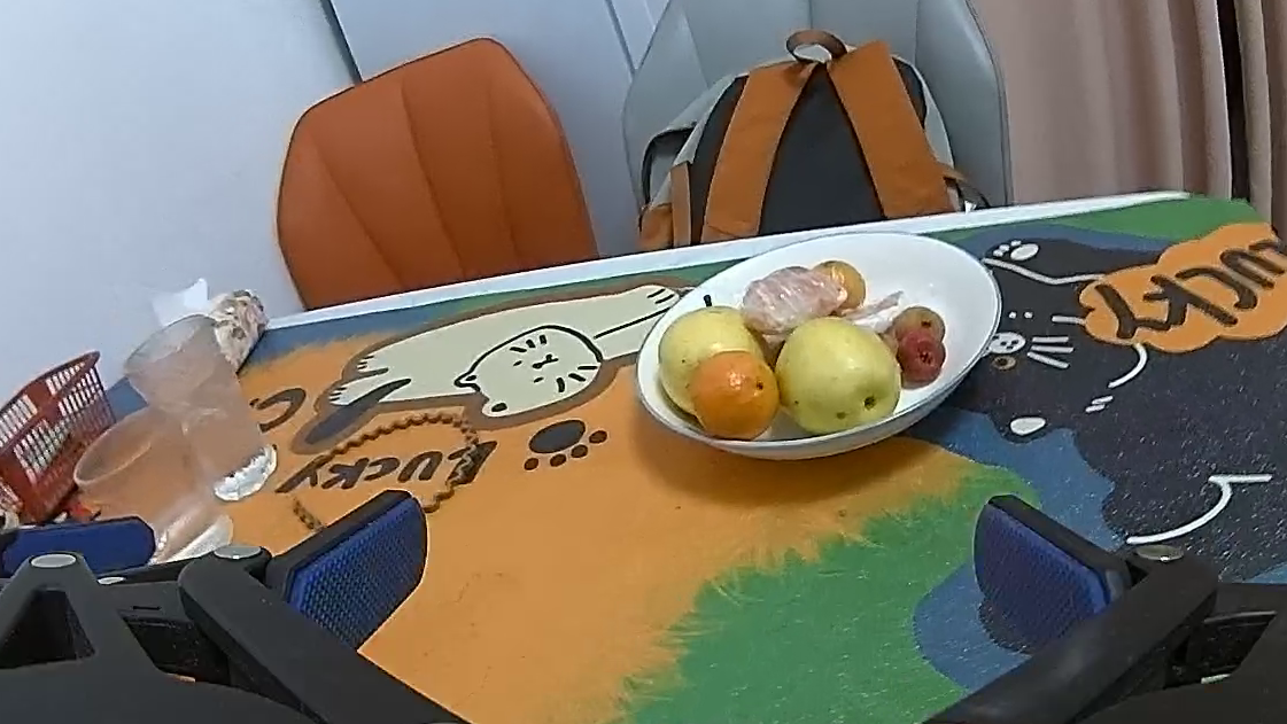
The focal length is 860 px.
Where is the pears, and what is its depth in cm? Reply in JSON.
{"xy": [836, 375], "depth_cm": 38.6}
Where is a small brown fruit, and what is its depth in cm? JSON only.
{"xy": [844, 278], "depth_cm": 50.5}
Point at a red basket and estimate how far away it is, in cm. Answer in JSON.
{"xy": [41, 433], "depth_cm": 61.5}
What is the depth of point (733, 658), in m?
0.333
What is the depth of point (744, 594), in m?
0.362
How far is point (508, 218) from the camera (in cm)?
126.2
